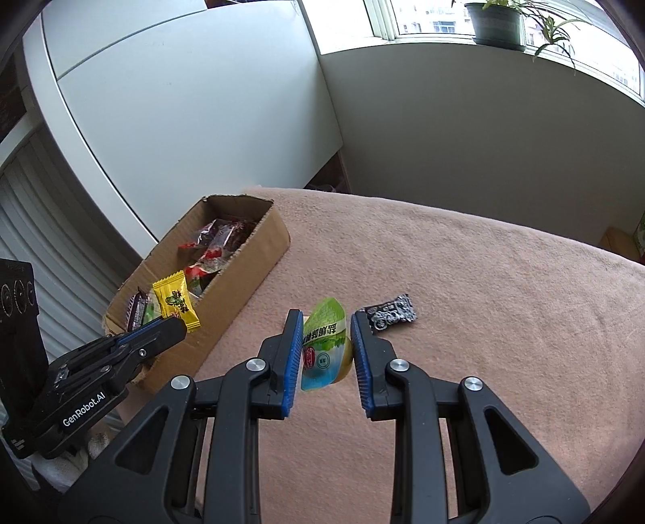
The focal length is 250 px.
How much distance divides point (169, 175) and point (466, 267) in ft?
1.422

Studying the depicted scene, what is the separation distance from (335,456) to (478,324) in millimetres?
160

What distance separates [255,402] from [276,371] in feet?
0.045

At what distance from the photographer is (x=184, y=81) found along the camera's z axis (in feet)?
0.961

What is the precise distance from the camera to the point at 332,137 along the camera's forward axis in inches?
27.41

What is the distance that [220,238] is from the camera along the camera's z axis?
288 mm

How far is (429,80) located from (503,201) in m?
0.406

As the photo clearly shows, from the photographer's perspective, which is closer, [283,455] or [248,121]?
[283,455]

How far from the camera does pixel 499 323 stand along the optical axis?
0.564 ft

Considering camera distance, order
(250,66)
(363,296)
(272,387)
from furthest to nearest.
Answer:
(250,66) > (363,296) > (272,387)

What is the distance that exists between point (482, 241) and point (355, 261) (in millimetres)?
145

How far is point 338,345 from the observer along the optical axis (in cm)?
10.0

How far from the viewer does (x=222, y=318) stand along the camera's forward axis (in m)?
0.237

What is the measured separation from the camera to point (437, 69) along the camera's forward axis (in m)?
0.427

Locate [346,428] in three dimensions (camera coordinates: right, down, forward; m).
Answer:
(0.018, 0.132, 0.155)

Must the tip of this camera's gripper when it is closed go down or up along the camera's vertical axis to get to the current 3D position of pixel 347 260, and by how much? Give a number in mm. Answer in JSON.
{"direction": "up", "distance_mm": 30}

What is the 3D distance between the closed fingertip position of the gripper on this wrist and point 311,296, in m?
0.121

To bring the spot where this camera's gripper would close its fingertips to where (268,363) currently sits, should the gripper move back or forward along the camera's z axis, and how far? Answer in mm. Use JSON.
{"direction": "back", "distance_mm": 52}

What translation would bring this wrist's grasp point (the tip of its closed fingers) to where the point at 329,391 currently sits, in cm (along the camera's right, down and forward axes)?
(0.3, 7.5, 5.1)

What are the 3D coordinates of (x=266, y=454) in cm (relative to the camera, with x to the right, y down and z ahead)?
(-4.7, 16.4, 15.0)

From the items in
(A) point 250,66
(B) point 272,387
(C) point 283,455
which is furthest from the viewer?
(A) point 250,66

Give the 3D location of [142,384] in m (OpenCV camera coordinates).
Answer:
(-0.166, 0.119, 0.158)

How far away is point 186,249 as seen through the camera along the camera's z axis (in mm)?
339

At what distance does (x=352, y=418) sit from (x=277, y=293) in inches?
5.97

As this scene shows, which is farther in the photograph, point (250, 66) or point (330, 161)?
point (330, 161)

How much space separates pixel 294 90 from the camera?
512 millimetres

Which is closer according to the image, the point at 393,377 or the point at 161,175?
the point at 393,377
